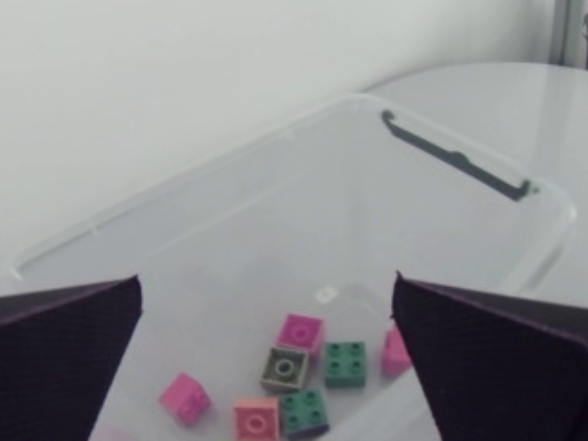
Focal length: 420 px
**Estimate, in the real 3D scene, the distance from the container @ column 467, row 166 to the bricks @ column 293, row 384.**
about 19.5 cm

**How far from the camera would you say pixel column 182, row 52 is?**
about 46.7 cm

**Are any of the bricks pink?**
Yes, some of the bricks are pink.

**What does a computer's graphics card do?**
It processes and renders images for the display.

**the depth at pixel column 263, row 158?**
about 26.2 cm

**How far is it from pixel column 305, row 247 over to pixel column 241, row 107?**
about 30.8 cm

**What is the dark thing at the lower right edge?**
It is one of the gripper's fingers.

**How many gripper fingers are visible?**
Two gripper fingers.

